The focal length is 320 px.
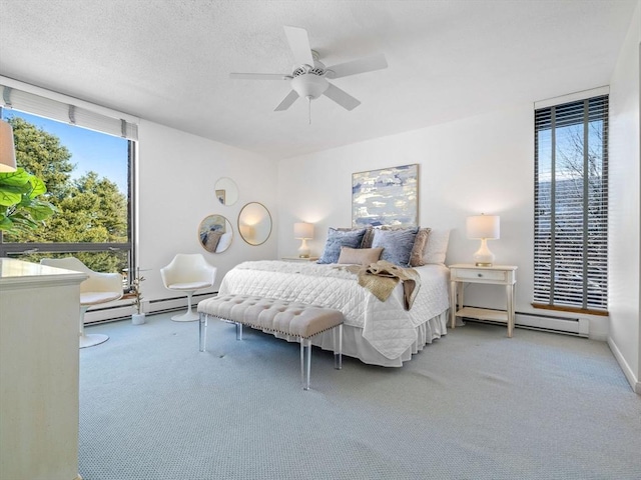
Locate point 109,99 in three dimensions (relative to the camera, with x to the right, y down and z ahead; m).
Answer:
(-2.37, -1.58, 3.57)

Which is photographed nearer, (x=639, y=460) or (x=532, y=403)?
(x=639, y=460)

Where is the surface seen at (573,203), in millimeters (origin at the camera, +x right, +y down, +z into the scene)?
(2718, -393, 3412)

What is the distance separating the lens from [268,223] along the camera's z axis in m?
6.00

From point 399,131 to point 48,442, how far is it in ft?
15.2

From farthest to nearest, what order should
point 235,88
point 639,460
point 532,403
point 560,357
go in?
point 235,88
point 560,357
point 532,403
point 639,460

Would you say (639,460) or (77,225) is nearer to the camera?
(639,460)

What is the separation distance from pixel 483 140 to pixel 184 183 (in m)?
4.10

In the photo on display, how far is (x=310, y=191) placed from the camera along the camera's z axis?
18.6 ft

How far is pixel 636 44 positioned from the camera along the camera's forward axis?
7.14ft

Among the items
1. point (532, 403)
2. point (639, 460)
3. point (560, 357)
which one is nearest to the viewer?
point (639, 460)

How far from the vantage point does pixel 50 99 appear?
3391 mm

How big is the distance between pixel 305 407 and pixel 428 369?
1.09 metres

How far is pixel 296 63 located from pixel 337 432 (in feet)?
8.41

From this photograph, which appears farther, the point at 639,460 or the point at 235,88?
the point at 235,88

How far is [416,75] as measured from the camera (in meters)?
3.01

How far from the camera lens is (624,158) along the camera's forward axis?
2.52 m

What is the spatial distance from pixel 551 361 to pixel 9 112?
5.63 m

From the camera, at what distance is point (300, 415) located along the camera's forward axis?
6.01ft

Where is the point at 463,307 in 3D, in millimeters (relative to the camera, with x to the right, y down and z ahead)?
(1758, 833, 3910)

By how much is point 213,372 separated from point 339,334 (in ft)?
3.29

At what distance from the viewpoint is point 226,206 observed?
5.23 metres

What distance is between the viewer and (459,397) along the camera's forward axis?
2.04m
